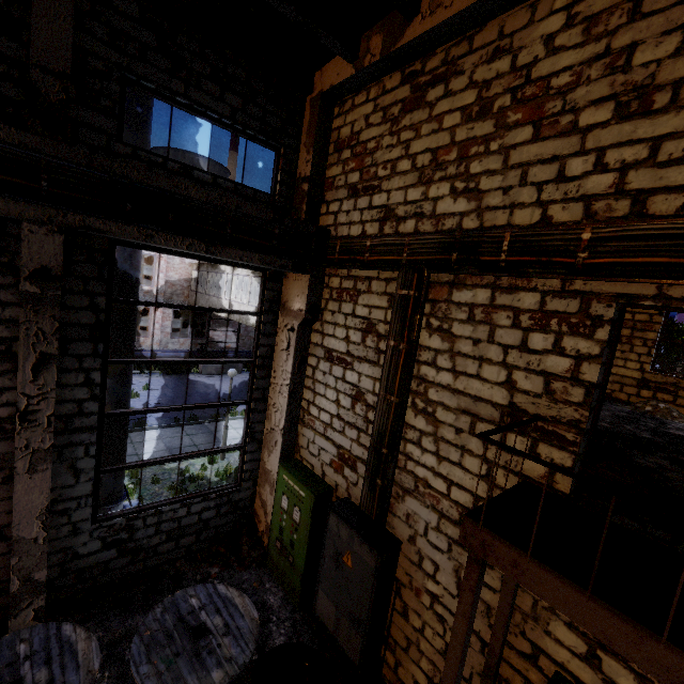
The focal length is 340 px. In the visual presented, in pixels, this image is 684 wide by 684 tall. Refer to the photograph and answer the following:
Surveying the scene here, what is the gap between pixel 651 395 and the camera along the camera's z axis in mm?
10242

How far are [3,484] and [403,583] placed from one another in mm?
6449

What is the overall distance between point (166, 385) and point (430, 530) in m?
19.1

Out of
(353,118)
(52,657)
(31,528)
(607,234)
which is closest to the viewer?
(607,234)

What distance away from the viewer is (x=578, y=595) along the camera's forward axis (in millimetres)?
2516

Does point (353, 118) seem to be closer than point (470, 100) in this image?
No

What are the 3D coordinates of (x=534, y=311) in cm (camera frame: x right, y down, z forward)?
(233, -37, 412)

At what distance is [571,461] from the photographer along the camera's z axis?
3795 mm

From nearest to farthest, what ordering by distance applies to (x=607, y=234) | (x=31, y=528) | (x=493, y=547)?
1. (x=493, y=547)
2. (x=607, y=234)
3. (x=31, y=528)

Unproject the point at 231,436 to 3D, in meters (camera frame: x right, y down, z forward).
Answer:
(-4.77, 4.08, 14.76)

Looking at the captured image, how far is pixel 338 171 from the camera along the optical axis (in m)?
7.05

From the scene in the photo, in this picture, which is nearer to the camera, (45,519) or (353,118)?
(45,519)

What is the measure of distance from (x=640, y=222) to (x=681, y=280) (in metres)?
0.67

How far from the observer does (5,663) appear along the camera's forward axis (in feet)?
12.7

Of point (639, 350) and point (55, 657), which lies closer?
point (55, 657)

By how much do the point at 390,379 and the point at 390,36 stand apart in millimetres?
5559

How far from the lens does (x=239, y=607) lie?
5.02 meters

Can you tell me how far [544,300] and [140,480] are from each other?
11.8 meters

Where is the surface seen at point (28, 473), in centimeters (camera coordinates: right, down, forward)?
(-445, 187, 485)

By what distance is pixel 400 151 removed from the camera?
19.1 ft

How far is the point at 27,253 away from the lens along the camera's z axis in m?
4.26

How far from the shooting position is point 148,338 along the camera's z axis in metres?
23.8

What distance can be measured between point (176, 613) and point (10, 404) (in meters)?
3.97
